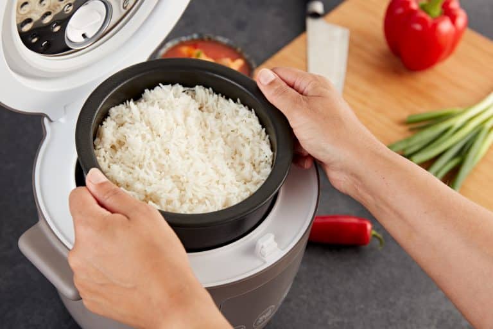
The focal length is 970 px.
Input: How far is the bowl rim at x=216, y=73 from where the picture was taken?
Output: Approx. 912 mm
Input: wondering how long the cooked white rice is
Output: Approx. 161 mm
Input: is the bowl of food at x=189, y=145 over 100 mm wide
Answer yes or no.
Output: Yes
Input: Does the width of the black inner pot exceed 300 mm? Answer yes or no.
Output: No
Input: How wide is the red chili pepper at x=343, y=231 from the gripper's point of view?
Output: Approx. 32 mm
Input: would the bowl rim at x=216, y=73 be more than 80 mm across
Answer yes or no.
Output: Yes
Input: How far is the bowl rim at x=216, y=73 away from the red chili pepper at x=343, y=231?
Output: Approx. 269 mm
